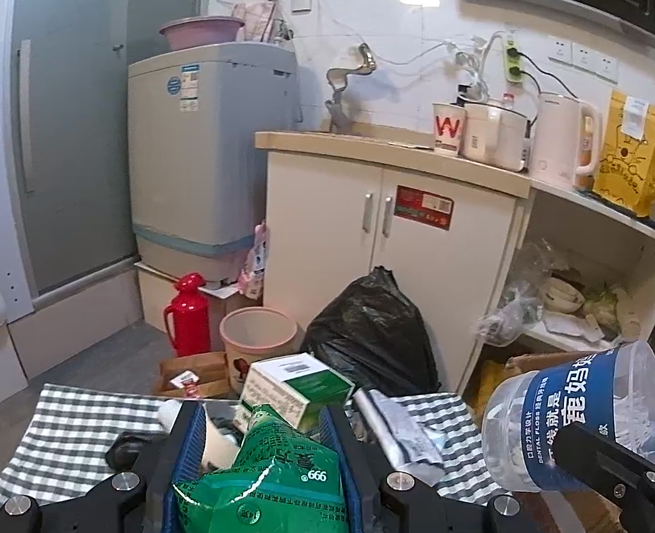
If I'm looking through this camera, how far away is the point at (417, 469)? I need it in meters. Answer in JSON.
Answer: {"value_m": 0.296}
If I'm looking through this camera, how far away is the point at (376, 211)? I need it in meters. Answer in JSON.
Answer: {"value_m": 0.935}
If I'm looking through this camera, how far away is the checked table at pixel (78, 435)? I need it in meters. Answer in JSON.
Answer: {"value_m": 0.317}
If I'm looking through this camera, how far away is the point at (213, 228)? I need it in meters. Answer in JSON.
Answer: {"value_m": 1.078}
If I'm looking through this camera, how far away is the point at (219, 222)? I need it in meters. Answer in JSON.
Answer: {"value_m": 1.083}
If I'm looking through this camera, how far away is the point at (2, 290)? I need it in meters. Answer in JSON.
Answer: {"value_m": 0.833}
